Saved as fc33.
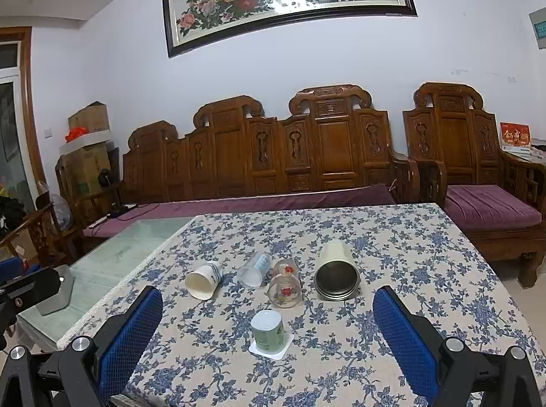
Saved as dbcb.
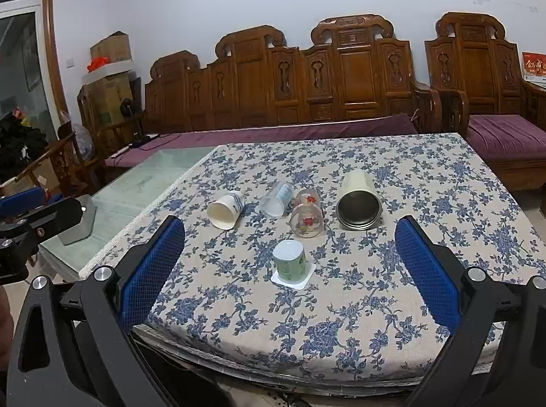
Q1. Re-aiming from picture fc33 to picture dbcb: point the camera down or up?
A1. Down

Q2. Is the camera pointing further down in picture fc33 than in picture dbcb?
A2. No

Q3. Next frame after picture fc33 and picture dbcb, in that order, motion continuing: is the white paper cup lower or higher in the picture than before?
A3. Higher

